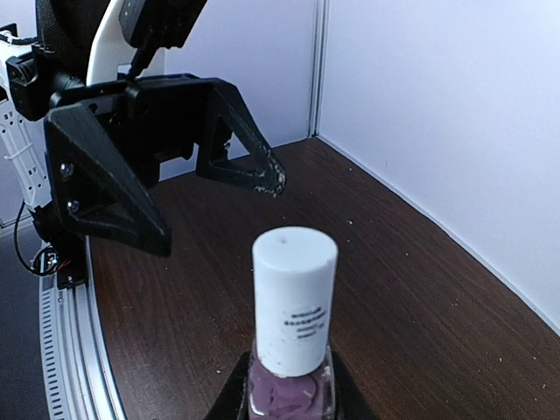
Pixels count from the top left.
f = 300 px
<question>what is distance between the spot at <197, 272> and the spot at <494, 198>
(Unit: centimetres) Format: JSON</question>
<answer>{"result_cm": 60.4}</answer>
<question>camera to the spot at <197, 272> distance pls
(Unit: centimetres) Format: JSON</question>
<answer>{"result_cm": 51.1}</answer>
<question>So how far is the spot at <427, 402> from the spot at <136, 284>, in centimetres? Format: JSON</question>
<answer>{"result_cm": 51.7}</answer>
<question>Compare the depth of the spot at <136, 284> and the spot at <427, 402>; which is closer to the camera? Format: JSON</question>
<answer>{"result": "spot at <427, 402>"}</answer>
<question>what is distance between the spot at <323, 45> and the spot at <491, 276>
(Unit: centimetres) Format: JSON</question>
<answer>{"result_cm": 75.6}</answer>
